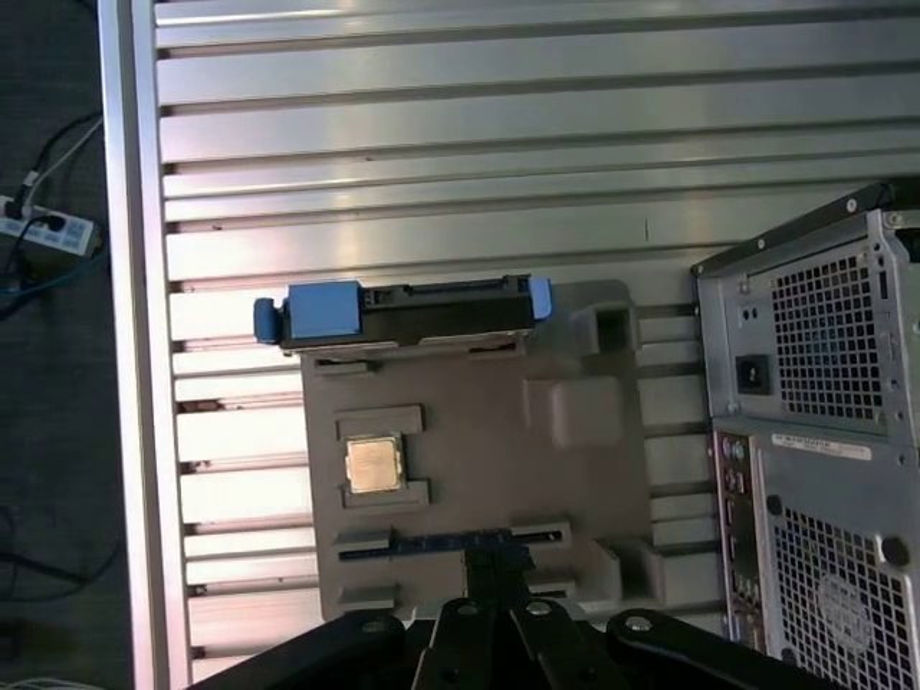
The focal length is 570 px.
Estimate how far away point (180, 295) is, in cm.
37.5
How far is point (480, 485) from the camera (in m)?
0.367
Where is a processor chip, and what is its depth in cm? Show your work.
Position in the image: (375, 459)
Opposite edges: (346, 467), (402, 462)
Span in the image = sqrt((402 - 346)^2 + (467 - 462)^2) = 56 px
Actual span ≈ 3.5 cm
Distance from the camera = focal length * actual span / span in the image = 570 * 3.5 / 56 = 35.6 cm
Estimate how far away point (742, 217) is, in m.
0.387
